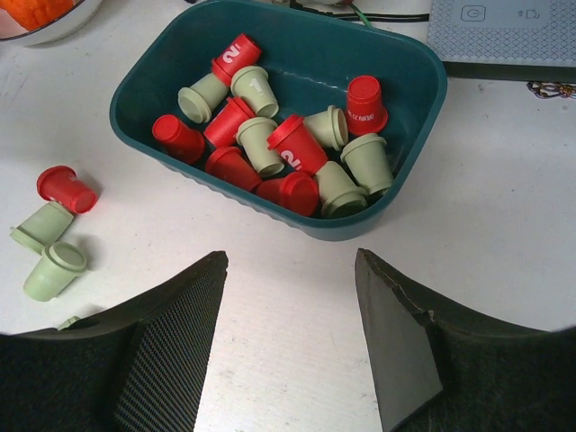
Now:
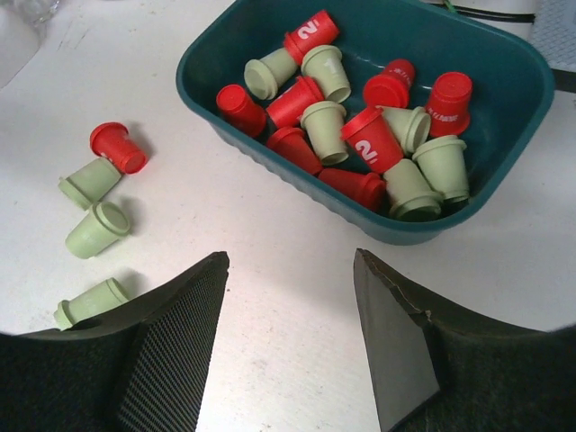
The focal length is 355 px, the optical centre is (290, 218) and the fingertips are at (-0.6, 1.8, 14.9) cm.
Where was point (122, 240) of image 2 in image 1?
[81, 277]
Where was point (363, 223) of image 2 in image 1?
[302, 226]
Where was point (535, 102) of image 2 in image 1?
[434, 92]
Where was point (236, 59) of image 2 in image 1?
[168, 90]
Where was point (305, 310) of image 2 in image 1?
[263, 315]
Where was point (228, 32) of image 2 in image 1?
[157, 65]
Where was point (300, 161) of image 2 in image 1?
[237, 178]
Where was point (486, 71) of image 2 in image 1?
[392, 70]
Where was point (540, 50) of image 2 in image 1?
[435, 47]
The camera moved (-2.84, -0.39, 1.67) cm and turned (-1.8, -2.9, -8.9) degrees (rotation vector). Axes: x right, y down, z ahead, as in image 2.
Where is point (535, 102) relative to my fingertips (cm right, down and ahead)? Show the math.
Match in image 1: (434, 92)
Lens distortion: small
Corrected for the turn = (434, 92) rotated by (1.8, 2.9, 8.9) degrees = (477, 102)
Disparity in x = 477 - 535 = -58 px
Pixels from centre = 477 - 290 = 187 px
Depth = (focal length * move right - pixels from centre * move ahead) / disparity = (355 * (-2.84) - 187 * 1.67) / (-58) = (-1008.2 - 312.29) / (-58) = -1320.49 / (-58) = 22.8 cm
Right of the camera: about 16.0 cm
Down from the camera: about -7.6 cm
From the fingertips = (right, down, depth) - fingertips = (16.0, -7.6, 22.8) - (-0.6, 1.8, 14.9) = (16.6, -9.4, 7.9) cm
Is that point where the fingertips would close? no
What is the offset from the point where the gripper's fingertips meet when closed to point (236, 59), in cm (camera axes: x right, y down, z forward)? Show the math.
Match in image 1: (168, 90)
Lens distortion: small
Corrected for the turn = (168, 90) rotated by (1.8, 2.9, 8.9) degrees = (208, 63)
Disparity in x = 208 - 236 = -28 px
Pixels from centre = 208 - 290 = -82 px
Depth = (focal length * move right - pixels from centre * move ahead) / disparity = (355 * (-2.84) - (-82) * 1.67) / (-28) = (-1008.2 - (-136.94)) / (-28) = -871.26 / (-28) = 31.1 cm
Right of the camera = (x - centre x) * depth / focal length = (236 - 290) * 31.1 / 355 = -4.7 cm
Down from the camera = (y - centre y) * depth / focal length = (59 - 218) * 31.1 / 355 = -13.9 cm
From the fingertips = (right, down, depth) - fingertips = (-4.7, -13.9, 31.1) - (-0.6, 1.8, 14.9) = (-4.1, -15.7, 16.2) cm
Is that point where the fingertips would close? no
